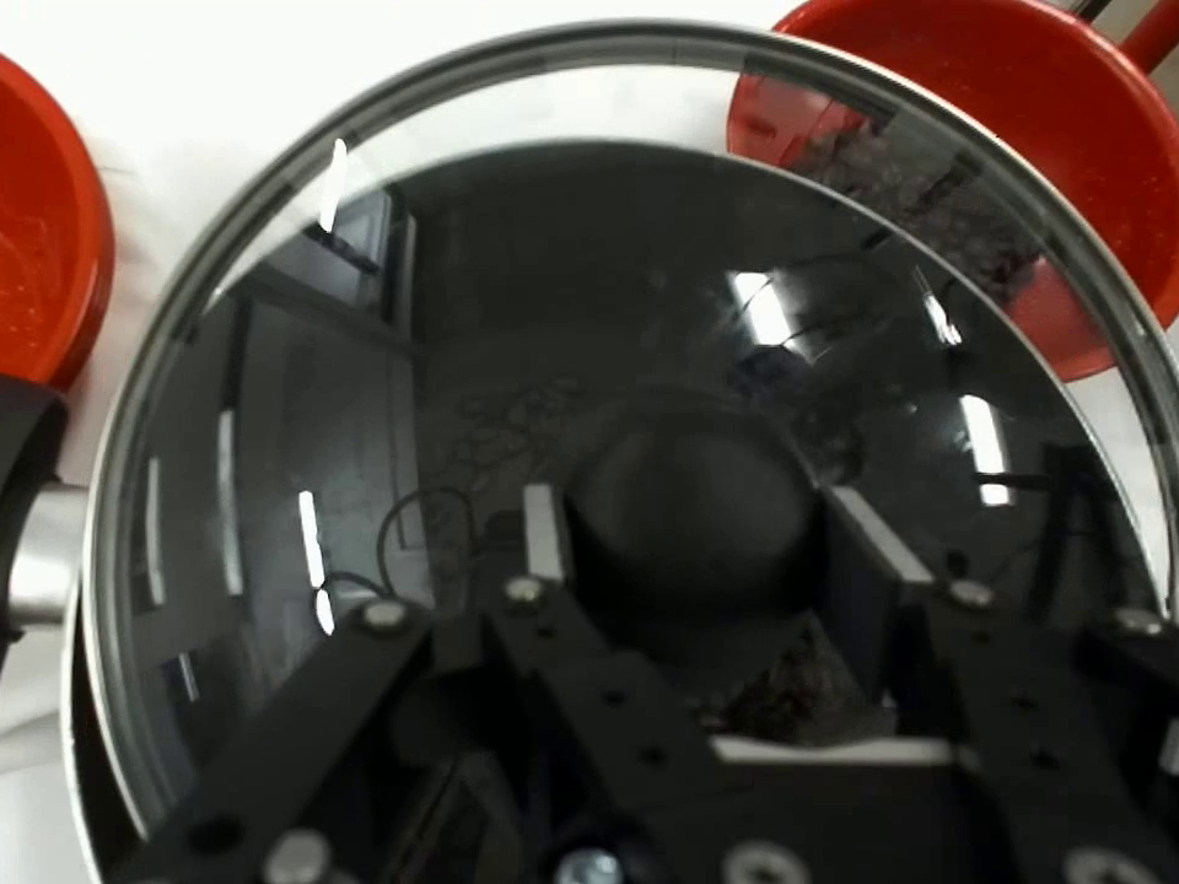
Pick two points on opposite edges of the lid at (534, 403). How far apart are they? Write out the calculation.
Actual size ≈ 24.7 cm
Edges: (103, 459), (1156, 324)
Apparent size = √((1156 - 103)² + (459 - 324)²) = 1062 px
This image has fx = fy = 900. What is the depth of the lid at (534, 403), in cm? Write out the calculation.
Distance = focal length · actual size / apparent size = 900 · 24.7 / 1062 = 20.9 cm
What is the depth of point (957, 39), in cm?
34.0
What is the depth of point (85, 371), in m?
0.318
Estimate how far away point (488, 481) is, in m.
0.213
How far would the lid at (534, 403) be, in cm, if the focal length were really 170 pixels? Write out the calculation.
Distance = focal length · actual size / apparent size = 170 · 24.7 / 1062 = 4.0 cm
